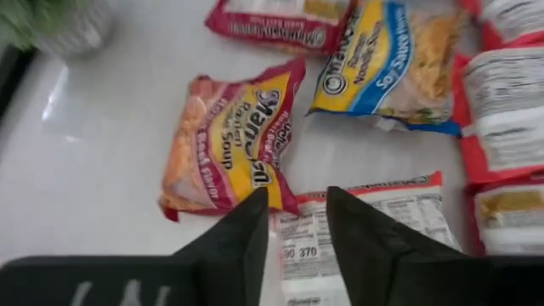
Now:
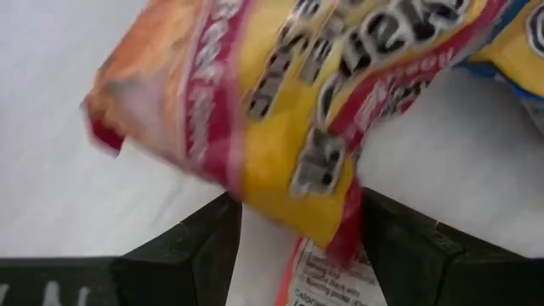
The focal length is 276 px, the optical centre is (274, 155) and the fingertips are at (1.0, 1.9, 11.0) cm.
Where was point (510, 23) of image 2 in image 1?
[318, 88]
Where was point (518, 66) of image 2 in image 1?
[325, 103]
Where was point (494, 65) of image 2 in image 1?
[319, 108]
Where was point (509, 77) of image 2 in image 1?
[326, 110]
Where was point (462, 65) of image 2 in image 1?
[310, 113]
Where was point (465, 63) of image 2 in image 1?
[310, 112]
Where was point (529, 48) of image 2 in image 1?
[324, 95]
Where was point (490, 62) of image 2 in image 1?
[317, 107]
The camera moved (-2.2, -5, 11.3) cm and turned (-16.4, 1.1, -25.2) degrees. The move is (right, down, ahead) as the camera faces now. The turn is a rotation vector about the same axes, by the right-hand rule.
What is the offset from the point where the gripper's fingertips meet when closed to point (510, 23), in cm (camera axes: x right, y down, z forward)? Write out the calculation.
In image 1: (318, 88)
Lens distortion: small
Without the rotation = (318, 88) rotated by (16.4, -1.1, 25.2) degrees = (362, 27)
Disparity in x = 362 - 510 = -148 px
Pixels from centre = 362 - 274 = 88 px
Depth = (focal length · move right - pixels from centre · move ahead) / disparity = (276 · (-2.2) - 88 · 11.3) / (-148) = (-607.2 - 994.4) / (-148) = -1601.6 / (-148) = 10.8 cm
Right of the camera = (x - centre x) · depth / focal length = (510 - 274) · 10.8 / 276 = 9.2 cm
Down from the camera = (y - centre y) · depth / focal length = (23 - 155) · 10.8 / 276 = -5.2 cm
Offset = (right, down, depth) - fingertips = (9.2, -5.2, 10.8) - (1.0, 1.9, 11.0) = (8.2, -7.1, -0.2) cm
Between the fingers? no
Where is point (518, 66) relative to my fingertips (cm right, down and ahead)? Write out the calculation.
In image 1: (325, 103)
Lens distortion: small
Without the rotation = (325, 103) rotated by (16.4, -1.1, 25.2) degrees = (361, 46)
Disparity in x = 361 - 518 = -157 px
Pixels from centre = 361 - 274 = 87 px
Depth = (focal length · move right - pixels from centre · move ahead) / disparity = (276 · (-2.2) - 87 · 11.3) / (-157) = (-607.2 - 983.1) / (-157) = -1590.3 / (-157) = 10.1 cm
Right of the camera = (x - centre x) · depth / focal length = (518 - 274) · 10.1 / 276 = 8.9 cm
Down from the camera = (y - centre y) · depth / focal length = (66 - 155) · 10.1 / 276 = -3.3 cm
Offset = (right, down, depth) - fingertips = (8.9, -3.3, 10.1) - (1.0, 1.9, 11.0) = (7.9, -5.2, -0.9) cm
Between the fingers? no
